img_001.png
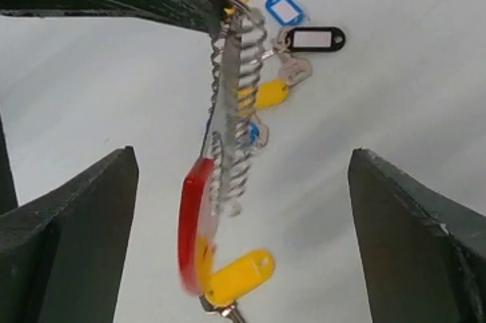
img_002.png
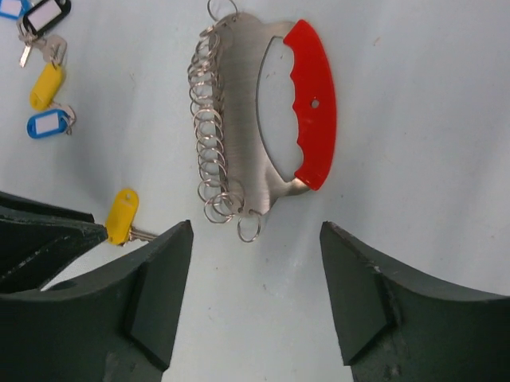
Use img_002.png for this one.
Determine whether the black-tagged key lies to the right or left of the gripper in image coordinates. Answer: Left
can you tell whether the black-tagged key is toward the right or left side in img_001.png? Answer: Right
